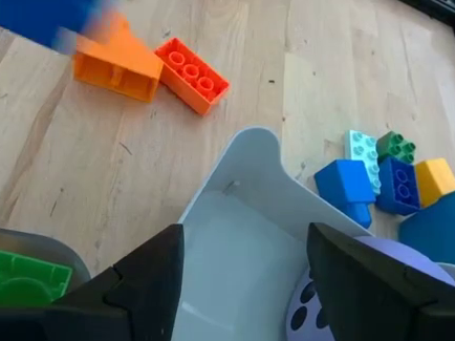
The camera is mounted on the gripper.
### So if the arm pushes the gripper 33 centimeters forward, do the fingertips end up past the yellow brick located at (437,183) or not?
yes

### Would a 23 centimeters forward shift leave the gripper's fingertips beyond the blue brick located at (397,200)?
yes

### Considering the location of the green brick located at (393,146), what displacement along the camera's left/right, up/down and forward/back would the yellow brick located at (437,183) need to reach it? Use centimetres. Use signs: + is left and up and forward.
[3.5, 3.6, 1.3]

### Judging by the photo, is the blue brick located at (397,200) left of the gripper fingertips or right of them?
right

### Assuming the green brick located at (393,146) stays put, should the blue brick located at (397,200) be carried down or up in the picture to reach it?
up

